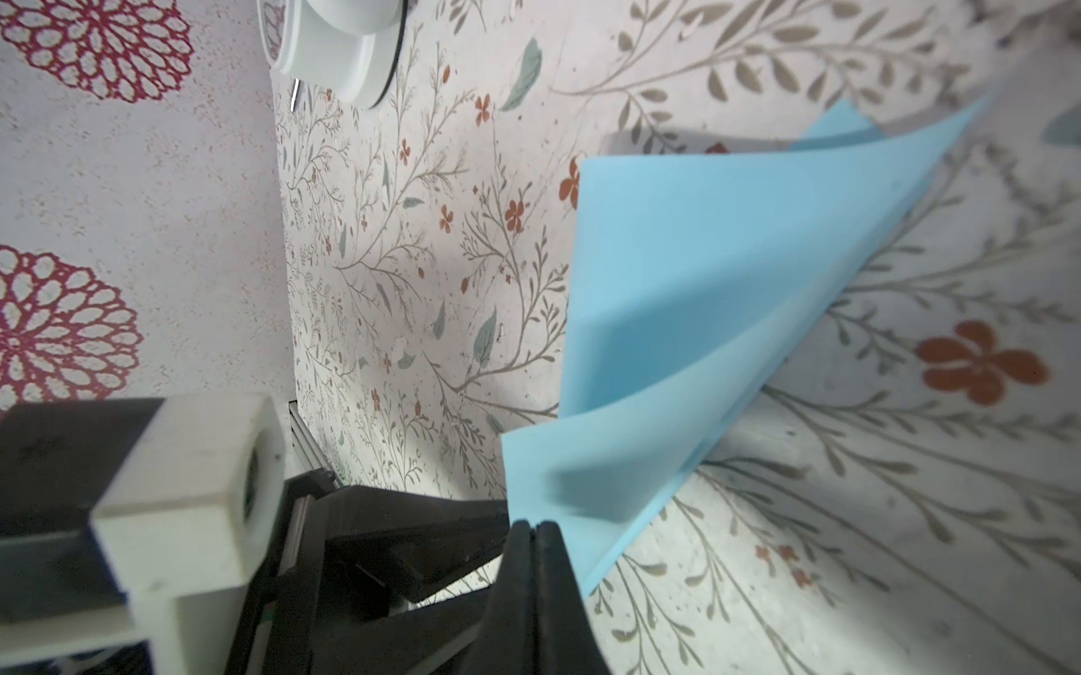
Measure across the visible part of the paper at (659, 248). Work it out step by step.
True size ≈ 7.7 cm
Edges: (581, 183), (787, 354)
Size in the image = √((787 − 581)² + (354 − 183)²) = 268 px
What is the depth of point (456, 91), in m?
0.18
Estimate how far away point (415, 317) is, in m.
0.24
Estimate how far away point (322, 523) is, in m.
0.14
